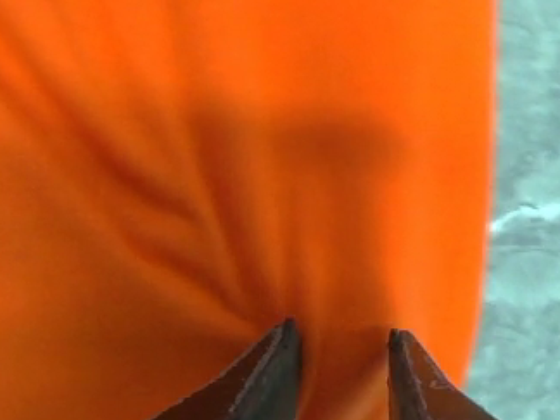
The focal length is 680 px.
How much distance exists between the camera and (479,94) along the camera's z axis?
168mm

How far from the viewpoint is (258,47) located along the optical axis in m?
0.154

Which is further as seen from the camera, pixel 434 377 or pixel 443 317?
pixel 443 317

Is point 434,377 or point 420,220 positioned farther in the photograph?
point 420,220

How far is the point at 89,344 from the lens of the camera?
0.156 m

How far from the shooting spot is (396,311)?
15.9 cm

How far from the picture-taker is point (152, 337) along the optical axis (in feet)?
0.520

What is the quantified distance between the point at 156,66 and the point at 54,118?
0.079 ft

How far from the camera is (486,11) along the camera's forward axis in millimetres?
166

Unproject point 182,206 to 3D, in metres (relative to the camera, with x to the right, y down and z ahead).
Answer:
(-0.021, -0.001, 0.156)

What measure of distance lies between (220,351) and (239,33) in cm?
7.2

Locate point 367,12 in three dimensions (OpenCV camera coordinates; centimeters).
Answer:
(2.0, -4.5, 15.6)

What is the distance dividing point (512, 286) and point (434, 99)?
0.264 ft

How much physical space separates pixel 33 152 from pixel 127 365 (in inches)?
2.00

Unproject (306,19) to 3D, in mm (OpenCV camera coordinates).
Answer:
(6, -42, 155)

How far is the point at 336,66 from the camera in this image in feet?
0.510

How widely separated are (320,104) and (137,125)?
1.58 inches

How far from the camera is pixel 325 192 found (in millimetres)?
155

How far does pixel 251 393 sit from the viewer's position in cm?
10.3

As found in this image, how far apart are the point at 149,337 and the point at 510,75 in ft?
0.450
